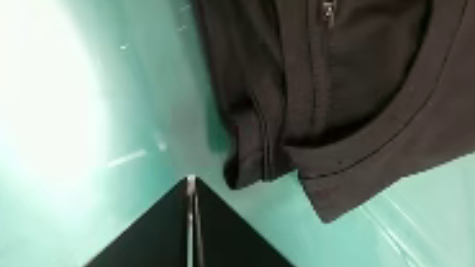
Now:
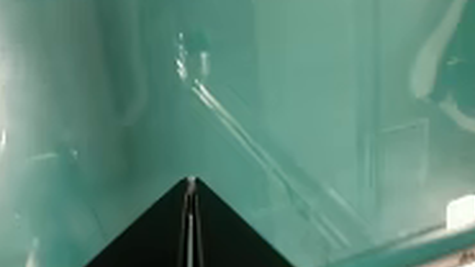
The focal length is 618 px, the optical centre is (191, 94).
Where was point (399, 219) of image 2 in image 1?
out of view
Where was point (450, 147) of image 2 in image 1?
out of view
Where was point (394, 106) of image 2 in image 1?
out of view
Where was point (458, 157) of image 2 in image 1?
out of view
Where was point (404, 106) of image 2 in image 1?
out of view
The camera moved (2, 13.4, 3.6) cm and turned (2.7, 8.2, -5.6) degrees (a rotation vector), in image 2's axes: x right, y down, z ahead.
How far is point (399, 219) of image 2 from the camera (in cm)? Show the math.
Match in image 1: out of view, so can't triangulate
Depth by eye: about 47.1 cm
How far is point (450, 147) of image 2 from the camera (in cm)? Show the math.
Match in image 1: out of view, so can't triangulate
Depth by eye: about 46.0 cm
